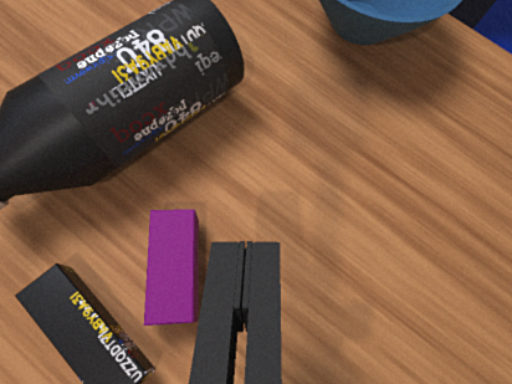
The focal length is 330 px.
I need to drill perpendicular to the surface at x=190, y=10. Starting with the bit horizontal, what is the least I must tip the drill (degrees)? around 88 deg
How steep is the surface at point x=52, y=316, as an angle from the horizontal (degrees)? around 0 deg
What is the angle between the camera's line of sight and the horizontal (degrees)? around 69 deg
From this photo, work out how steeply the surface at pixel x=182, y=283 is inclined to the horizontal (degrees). around 0 deg
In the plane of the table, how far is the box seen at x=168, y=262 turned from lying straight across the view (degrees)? around 87 deg
